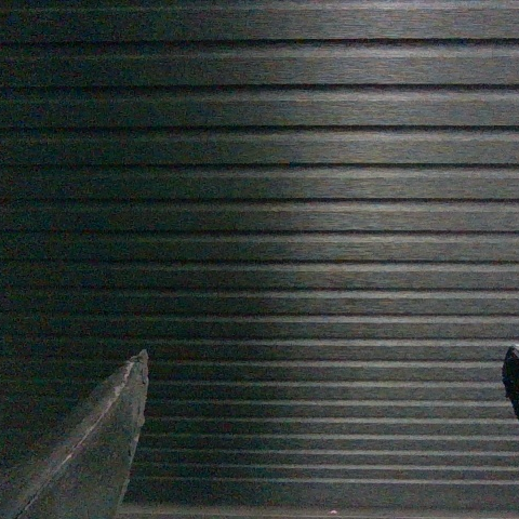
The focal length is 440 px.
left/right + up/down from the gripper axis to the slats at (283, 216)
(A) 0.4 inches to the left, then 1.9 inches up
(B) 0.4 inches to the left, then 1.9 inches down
(B) 0.4 inches to the left, then 1.9 inches down
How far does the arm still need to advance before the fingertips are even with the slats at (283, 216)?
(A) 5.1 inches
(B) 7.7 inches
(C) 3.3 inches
(B) 7.7 inches
